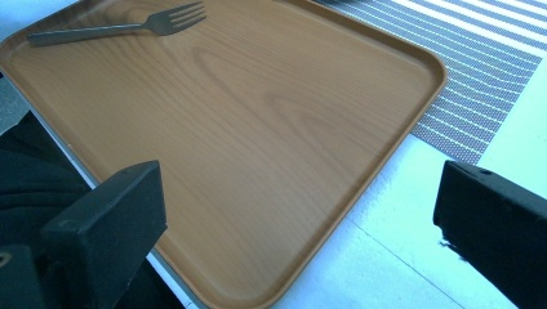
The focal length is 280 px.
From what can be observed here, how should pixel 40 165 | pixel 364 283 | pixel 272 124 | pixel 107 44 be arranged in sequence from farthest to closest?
pixel 107 44 → pixel 40 165 → pixel 272 124 → pixel 364 283

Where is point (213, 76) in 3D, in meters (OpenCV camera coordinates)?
(-0.055, -0.072, 0.261)

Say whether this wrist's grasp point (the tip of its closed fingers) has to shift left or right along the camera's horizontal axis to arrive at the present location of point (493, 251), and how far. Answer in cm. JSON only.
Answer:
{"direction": "right", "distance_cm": 4.9}

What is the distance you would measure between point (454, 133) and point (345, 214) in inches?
4.69

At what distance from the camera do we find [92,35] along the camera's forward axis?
0.30 m

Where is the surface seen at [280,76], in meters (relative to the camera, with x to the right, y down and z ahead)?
(0.007, -0.071, 0.255)

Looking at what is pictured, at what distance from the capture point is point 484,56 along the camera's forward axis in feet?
0.85

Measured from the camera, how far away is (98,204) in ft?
0.21

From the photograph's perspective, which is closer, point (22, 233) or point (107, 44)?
point (22, 233)

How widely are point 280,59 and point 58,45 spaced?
24.2cm

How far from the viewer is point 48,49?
29.7cm

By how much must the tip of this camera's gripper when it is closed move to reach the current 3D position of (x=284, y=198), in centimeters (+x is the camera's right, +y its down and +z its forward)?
(-0.1, 2.4, 8.1)

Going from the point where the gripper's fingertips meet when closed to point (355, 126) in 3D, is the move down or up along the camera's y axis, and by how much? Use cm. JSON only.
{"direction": "up", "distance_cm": 2.8}

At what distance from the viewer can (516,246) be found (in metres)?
0.07

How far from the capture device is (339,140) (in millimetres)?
215

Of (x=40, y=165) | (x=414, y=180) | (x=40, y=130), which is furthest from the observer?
(x=40, y=130)

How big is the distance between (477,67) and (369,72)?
100 mm

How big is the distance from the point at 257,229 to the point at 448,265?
11.8 centimetres

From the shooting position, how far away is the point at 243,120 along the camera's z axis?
23.1 cm

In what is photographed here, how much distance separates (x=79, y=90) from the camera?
0.26 m

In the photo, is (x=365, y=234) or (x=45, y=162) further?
(x=45, y=162)

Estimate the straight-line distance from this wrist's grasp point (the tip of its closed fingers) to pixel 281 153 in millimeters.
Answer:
100

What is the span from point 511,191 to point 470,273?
0.411ft

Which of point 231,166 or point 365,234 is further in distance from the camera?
point 231,166

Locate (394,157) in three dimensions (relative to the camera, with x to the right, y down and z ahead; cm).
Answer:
(9.0, 0.3, 20.8)

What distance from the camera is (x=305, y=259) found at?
163mm
